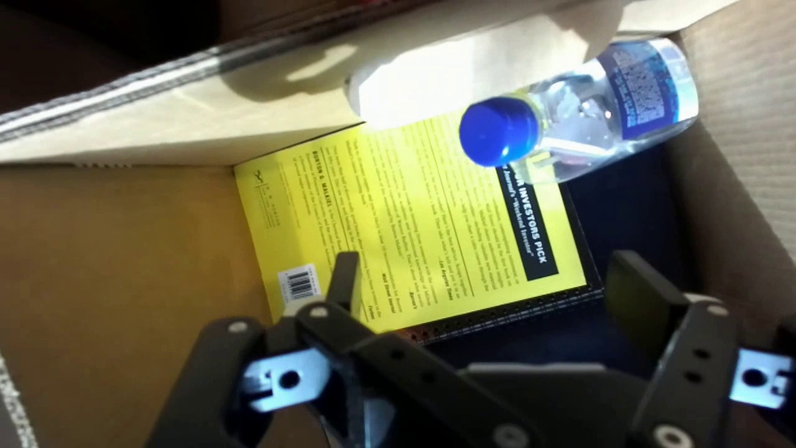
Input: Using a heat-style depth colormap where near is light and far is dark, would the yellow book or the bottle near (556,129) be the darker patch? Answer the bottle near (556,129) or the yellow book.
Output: the yellow book
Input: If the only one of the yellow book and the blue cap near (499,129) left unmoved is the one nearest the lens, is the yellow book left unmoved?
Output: no
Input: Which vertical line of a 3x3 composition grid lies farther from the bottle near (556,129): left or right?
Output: left
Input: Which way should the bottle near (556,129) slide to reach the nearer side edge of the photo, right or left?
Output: right
